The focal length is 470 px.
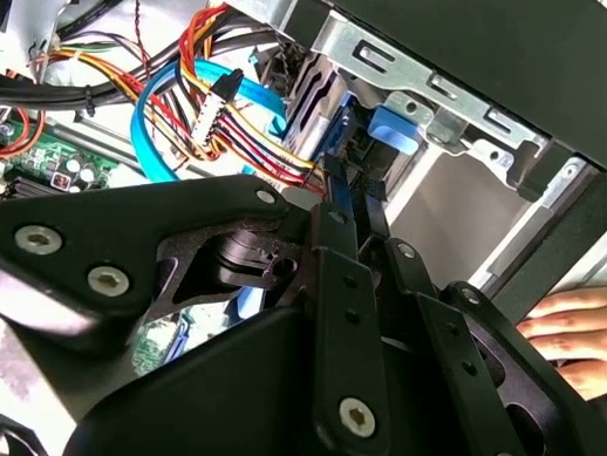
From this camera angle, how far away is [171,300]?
105 millimetres

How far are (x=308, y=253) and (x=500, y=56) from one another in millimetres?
81

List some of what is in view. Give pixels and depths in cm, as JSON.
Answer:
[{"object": "black case wall", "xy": [495, 28], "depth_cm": 12.5}]

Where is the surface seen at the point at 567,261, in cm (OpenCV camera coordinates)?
(9.7, 1.2, 16.6)

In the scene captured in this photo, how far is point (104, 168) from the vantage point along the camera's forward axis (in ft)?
0.99

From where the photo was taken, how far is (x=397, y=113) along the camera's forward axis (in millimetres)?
151

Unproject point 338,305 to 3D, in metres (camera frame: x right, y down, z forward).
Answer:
(0.006, 0.014, 0.085)

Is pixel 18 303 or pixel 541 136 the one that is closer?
pixel 18 303

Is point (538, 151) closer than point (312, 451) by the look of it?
No

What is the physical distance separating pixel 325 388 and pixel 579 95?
0.404 ft

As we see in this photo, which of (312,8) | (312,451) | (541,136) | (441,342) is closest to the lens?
(312,451)

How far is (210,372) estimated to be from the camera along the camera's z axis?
0.229ft

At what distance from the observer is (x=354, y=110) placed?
160 millimetres

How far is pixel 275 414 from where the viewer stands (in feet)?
0.22

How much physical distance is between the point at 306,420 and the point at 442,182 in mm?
224

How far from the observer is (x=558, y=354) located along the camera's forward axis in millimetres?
378

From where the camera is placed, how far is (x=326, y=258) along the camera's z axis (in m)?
0.10

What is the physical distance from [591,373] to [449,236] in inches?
9.45
